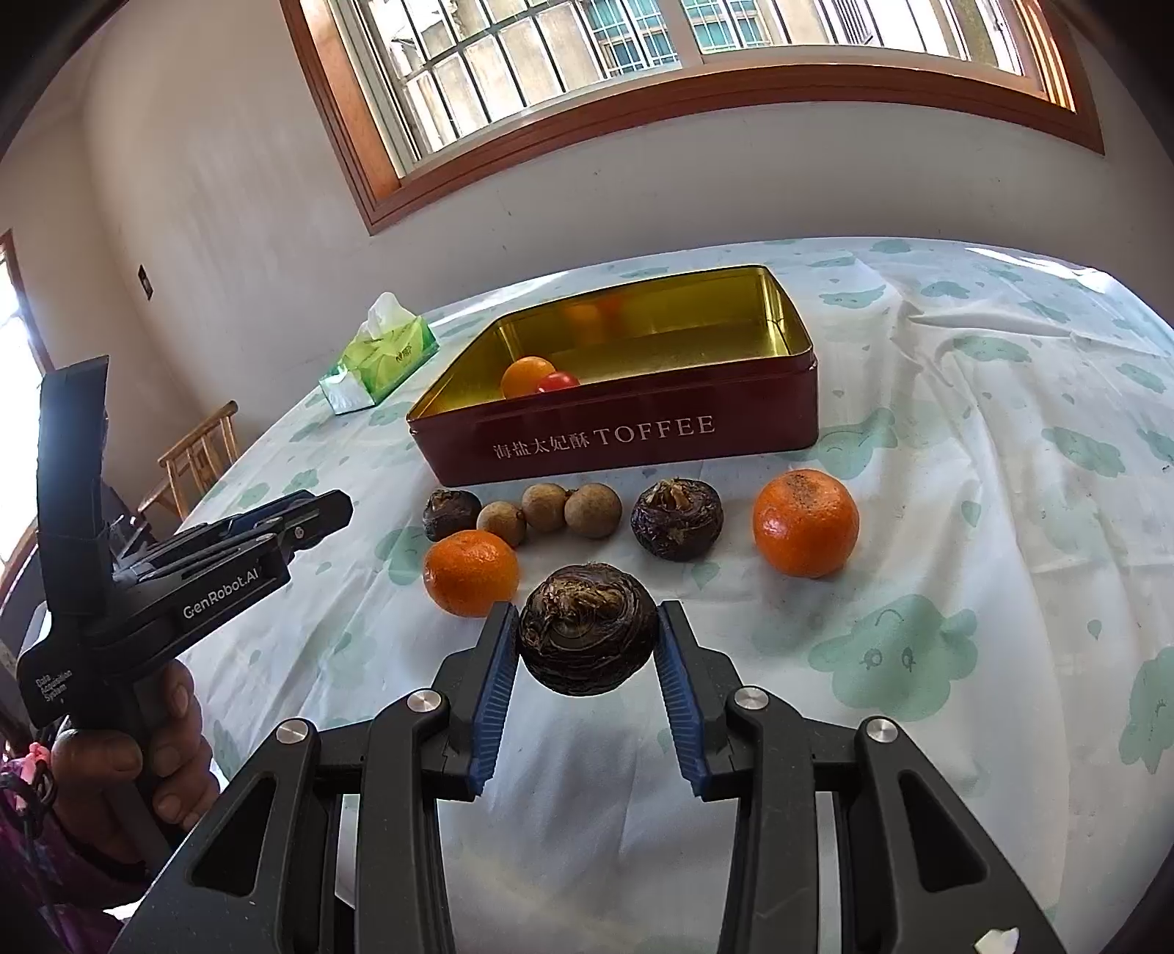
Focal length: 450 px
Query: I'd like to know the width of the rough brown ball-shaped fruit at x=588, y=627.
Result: 3.6 centimetres.
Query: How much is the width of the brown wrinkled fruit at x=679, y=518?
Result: 3.7 centimetres.
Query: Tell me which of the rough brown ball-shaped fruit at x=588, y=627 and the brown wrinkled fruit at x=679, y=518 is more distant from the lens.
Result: The brown wrinkled fruit.
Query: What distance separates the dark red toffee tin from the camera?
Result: 35.0 centimetres.
